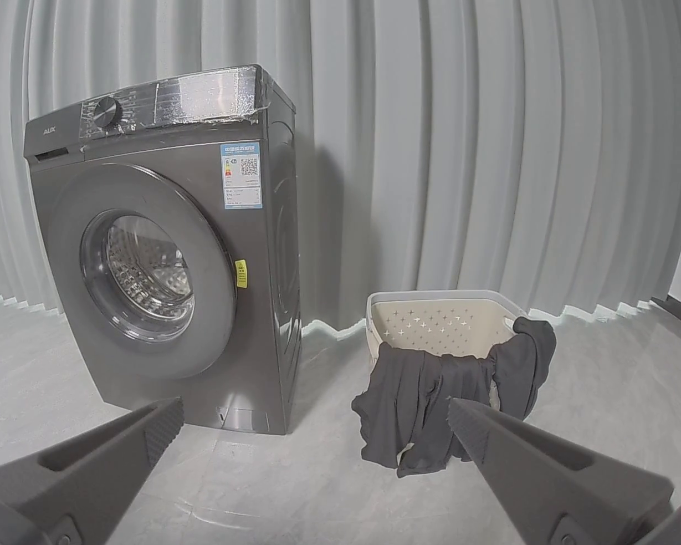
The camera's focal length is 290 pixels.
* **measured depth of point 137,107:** 37.9 centimeters
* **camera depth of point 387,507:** 53.1 centimeters
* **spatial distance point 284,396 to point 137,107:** 67.5 centimeters
